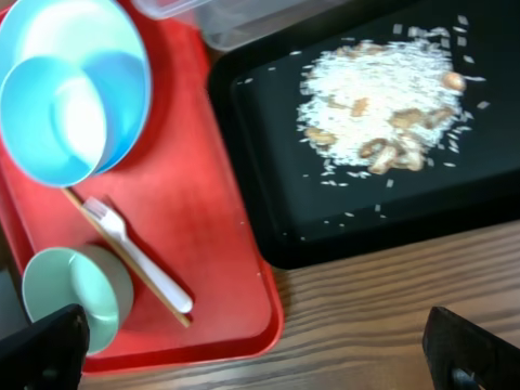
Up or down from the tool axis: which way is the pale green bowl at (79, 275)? down
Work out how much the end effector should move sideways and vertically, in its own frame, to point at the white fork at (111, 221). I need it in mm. 157 left / 112 down
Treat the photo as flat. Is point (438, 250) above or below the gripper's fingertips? above
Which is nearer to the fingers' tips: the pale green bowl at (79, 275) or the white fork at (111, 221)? white fork
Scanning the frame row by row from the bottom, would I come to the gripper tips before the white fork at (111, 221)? yes
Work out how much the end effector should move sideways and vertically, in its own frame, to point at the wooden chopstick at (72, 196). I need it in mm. 203 left / 90 down
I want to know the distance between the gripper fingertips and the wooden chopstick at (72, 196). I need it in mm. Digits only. 352
